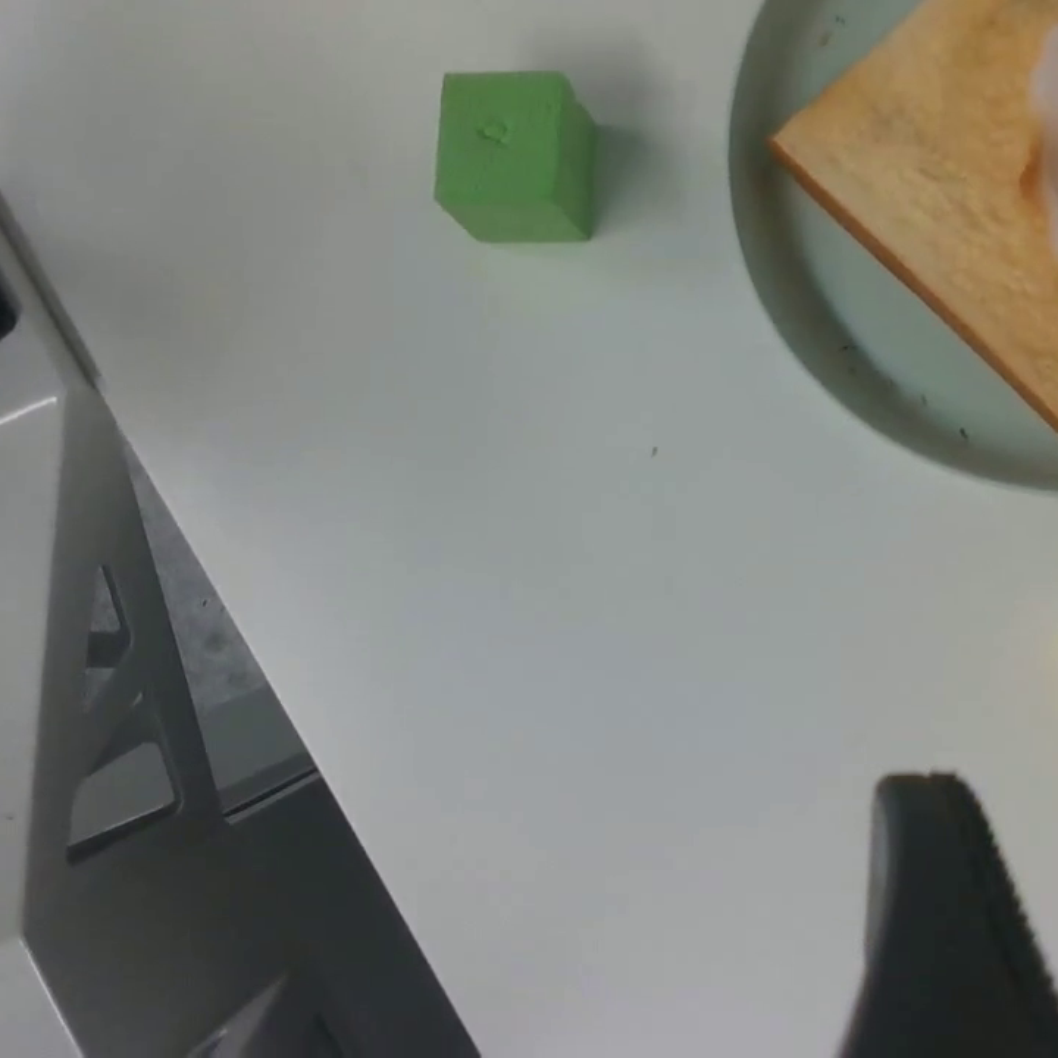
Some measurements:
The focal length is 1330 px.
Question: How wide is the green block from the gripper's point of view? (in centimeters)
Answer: Looks like 4.4 cm.

